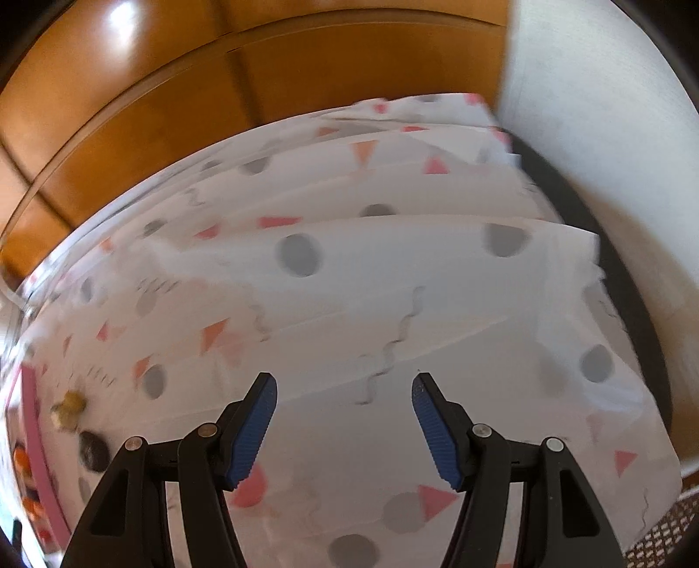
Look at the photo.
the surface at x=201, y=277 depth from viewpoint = 0.21 meters
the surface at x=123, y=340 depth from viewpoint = 0.20 meters
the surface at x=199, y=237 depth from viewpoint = 0.21 meters
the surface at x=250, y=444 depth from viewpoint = 0.08 meters
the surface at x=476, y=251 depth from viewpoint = 0.15 meters
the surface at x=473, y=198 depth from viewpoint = 0.21 meters
